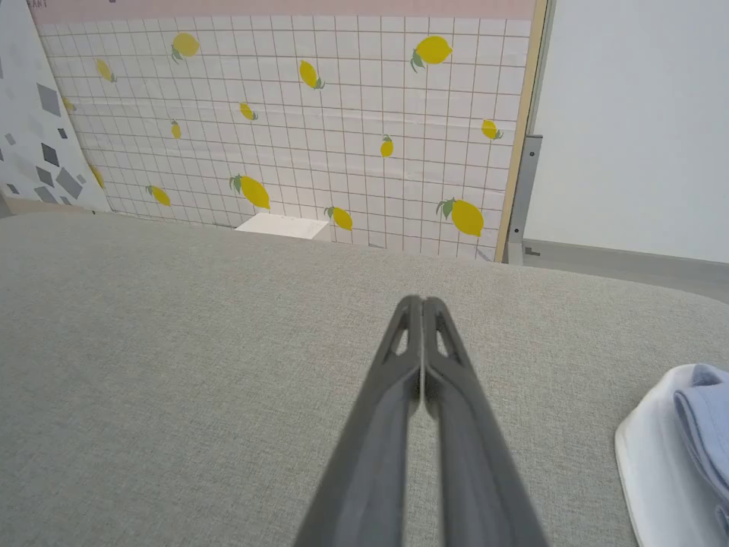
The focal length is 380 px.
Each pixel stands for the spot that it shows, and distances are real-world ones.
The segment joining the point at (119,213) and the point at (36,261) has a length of 0.998 meters.
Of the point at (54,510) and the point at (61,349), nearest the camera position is the point at (54,510).
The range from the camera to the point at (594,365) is 0.287 meters.
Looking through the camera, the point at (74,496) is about 0.233 meters away.
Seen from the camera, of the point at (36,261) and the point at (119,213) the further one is the point at (119,213).
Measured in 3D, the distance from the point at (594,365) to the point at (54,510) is 0.378 meters.
